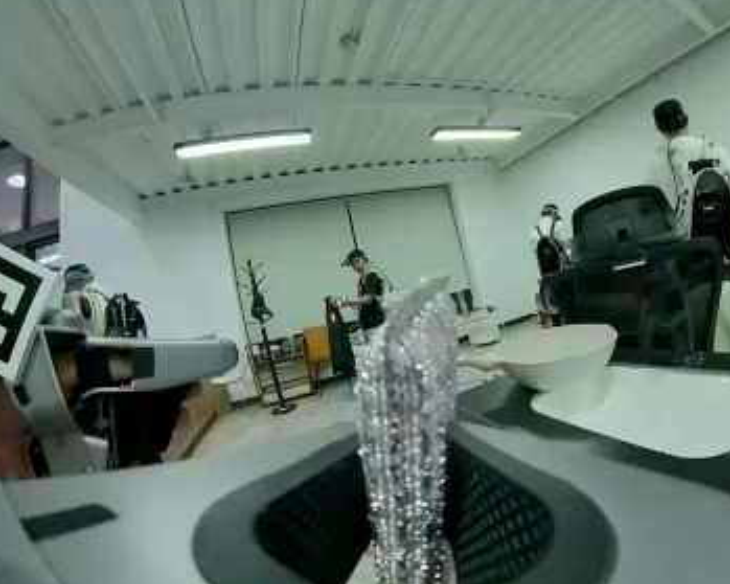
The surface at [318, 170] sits 4.27 meters from the camera.
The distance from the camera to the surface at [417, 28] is 1.85 meters.
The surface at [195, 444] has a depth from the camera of 2.88 meters.
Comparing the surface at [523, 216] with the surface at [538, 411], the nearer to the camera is the surface at [538, 411].
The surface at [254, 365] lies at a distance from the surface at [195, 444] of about 1.19 meters.
